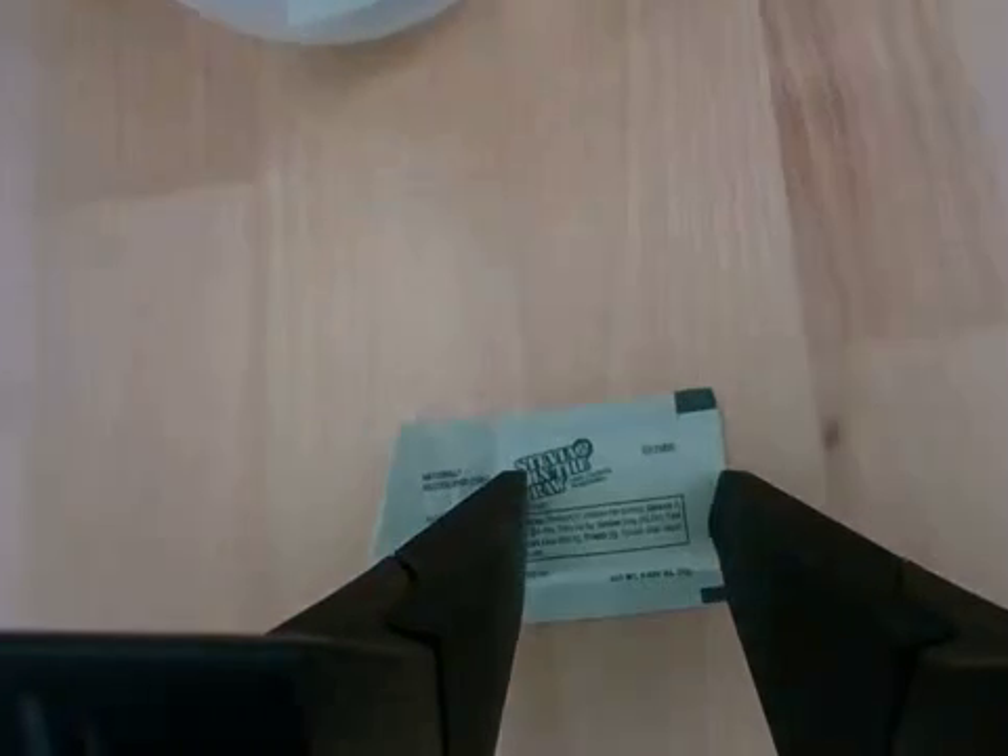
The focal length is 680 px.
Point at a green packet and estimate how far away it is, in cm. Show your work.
Pixel: (616, 460)
Edges: (539, 413), (563, 617)
Size in the image = √((563 - 539)² + (617 - 413)²) = 205 px
Physical size ≈ 3.1 cm
Distance from the camera = focal length × physical size / size in the image = 680 × 3.1 / 205 = 10.3 cm
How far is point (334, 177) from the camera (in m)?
0.116
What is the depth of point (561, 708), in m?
0.102
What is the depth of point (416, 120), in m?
0.115
